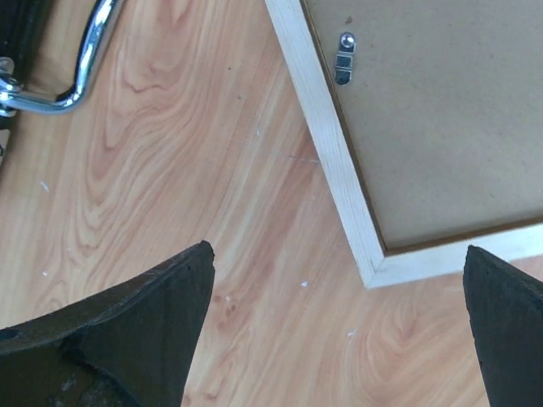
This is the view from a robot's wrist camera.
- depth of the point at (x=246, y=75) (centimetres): 22.6
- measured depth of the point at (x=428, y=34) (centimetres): 18.8
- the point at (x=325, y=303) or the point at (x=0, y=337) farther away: point at (x=325, y=303)
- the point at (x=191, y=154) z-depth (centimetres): 25.2
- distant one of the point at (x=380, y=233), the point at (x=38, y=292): point at (x=38, y=292)
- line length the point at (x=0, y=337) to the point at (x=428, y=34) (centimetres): 18.6
